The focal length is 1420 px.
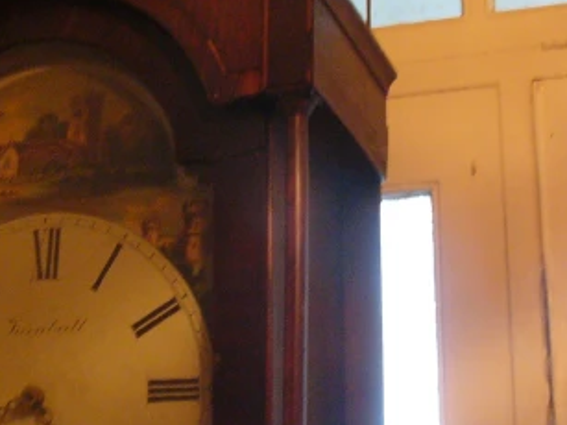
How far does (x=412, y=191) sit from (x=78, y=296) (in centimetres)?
53

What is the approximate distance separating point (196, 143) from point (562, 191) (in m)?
0.53

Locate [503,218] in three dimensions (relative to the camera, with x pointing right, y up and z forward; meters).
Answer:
(0.25, -0.01, 1.59)

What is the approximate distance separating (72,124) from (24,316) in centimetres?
18

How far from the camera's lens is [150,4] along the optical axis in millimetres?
1236

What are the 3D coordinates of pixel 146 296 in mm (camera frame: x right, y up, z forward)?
(-116, -71, 1202)

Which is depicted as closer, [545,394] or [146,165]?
[146,165]

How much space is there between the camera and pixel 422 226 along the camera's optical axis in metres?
1.63

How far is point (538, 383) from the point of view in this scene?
152 cm

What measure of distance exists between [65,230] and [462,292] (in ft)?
1.70

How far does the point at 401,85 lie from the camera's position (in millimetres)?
1669

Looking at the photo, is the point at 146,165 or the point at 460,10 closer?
the point at 146,165

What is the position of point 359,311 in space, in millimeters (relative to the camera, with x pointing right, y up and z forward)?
(73, -95, 1359)

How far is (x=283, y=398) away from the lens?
1.12 meters

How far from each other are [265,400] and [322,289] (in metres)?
0.19

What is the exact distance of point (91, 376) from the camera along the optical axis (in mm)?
1197

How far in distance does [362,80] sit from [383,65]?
0.22 ft

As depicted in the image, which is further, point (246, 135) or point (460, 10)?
point (460, 10)

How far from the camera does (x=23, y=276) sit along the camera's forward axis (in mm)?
1247

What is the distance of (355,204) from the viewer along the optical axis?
1391 millimetres

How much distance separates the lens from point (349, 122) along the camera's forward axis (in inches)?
51.4
